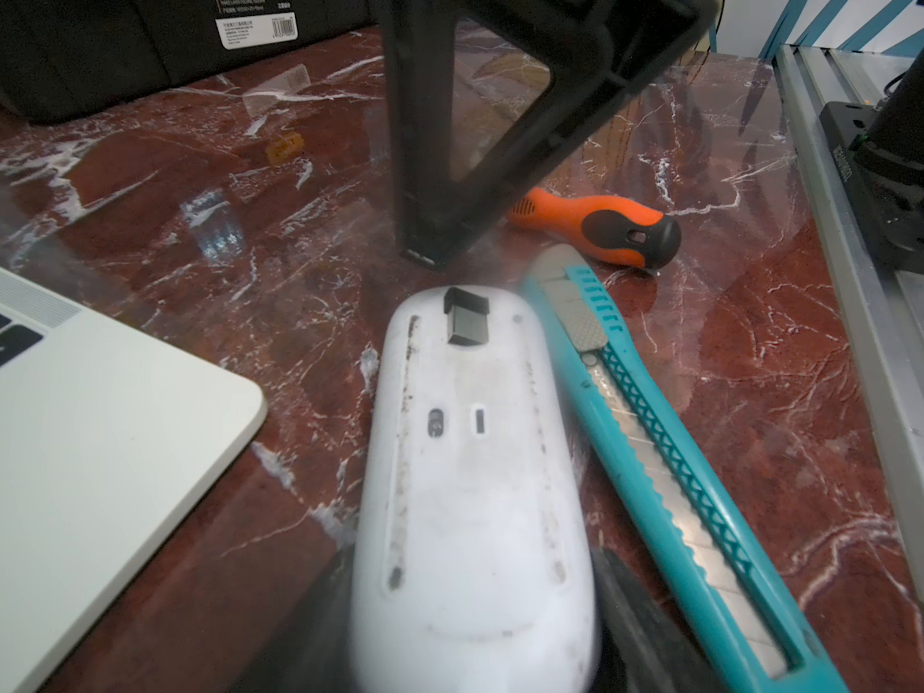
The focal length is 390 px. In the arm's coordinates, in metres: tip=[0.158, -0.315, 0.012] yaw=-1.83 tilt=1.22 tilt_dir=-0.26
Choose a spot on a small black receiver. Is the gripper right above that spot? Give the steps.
Small black receiver: at (468, 317)
Going straight down, the gripper lands at: (472, 562)
Offset right in the image ≈ -0.003 m
Offset up in the image ≈ 0.060 m
Image right, in the arm's axes = (cos(yaw), sin(yaw)) = (cos(-1.83), sin(-1.83)) = (-0.256, -0.967)
Image up, in the arm's axes = (-sin(yaw), cos(yaw)) = (0.967, -0.256)
Move = offset right × image right + offset up × image up = -0.003 × (-0.256, -0.967) + 0.060 × (0.967, -0.256) = (0.059, -0.012) m
New position = tip + move = (0.158, -0.315) + (0.059, -0.012) = (0.217, -0.327) m
Length of the move = √(0.059² + (-0.012)²) = 0.060 m
Lined up (within 0.02 m)? 0.060 ≥ 0.02, so no
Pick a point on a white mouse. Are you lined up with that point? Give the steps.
White mouse: at (470, 511)
Going straight down, the gripper lands at: (472, 562)
Offset right in the image ≈ -0.001 m
Offset up in the image ≈ 0.005 m
Image right, in the arm's axes = (cos(yaw), sin(yaw)) = (cos(-1.83), sin(-1.83)) = (-0.256, -0.967)
Image up, in the arm's axes = (-sin(yaw), cos(yaw)) = (0.967, -0.256)
Move = offset right × image right + offset up × image up = -0.001 × (-0.256, -0.967) + 0.005 × (0.967, -0.256) = (0.005, 0.000) m
New position = tip + move = (0.158, -0.315) + (0.005, 0.000) = (0.163, -0.315) m
Length of the move = √(0.005² + 0.000²) = 0.005 m
Lined up (within 0.02 m)? 0.005 < 0.02, so yes
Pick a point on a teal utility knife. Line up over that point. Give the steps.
Teal utility knife: at (667, 479)
Going straight down, the gripper lands at: (472, 562)
Offset right in the image ≈ 0.055 m
Offset up in the image ≈ 0.021 m
Image right, in the arm's axes = (cos(yaw), sin(yaw)) = (cos(-1.83), sin(-1.83)) = (-0.256, -0.967)
Image up, in the arm's axes = (-sin(yaw), cos(yaw)) = (0.967, -0.256)
Move = offset right × image right + offset up × image up = 0.055 × (-0.256, -0.967) + 0.021 × (0.967, -0.256) = (0.006, -0.059) m
New position = tip + move = (0.158, -0.315) + (0.006, -0.059) = (0.164, -0.374) m
Length of the move = √(0.006² + (-0.059)²) = 0.059 m
Lined up before moving (within 0.02 m)? 0.059 ≥ 0.02, so no
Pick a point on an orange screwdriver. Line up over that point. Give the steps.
Orange screwdriver: at (607, 226)
Going straight down, the gripper lands at: (472, 562)
Offset right in the image ≈ 0.059 m
Offset up in the image ≈ 0.125 m
Image right, in the arm's axes = (cos(yaw), sin(yaw)) = (cos(-1.83), sin(-1.83)) = (-0.256, -0.967)
Image up, in the arm's axes = (-sin(yaw), cos(yaw)) = (0.967, -0.256)
Move = offset right × image right + offset up × image up = 0.059 × (-0.256, -0.967) + 0.125 × (0.967, -0.256) = (0.106, -0.089) m
New position = tip + move = (0.158, -0.315) + (0.106, -0.089) = (0.264, -0.404) m
Length of the move = √(0.106² + (-0.089)²) = 0.138 m
Lined up before moving (within 0.02 m)? 0.138 ≥ 0.02, so no
